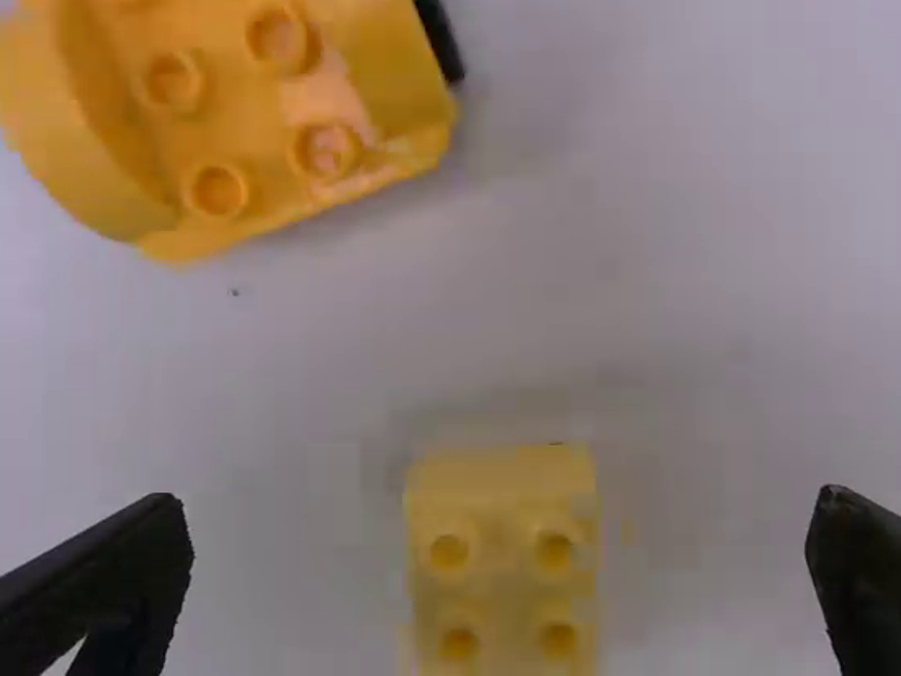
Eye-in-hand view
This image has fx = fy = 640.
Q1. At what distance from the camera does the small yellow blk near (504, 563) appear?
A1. Maybe 4 inches.

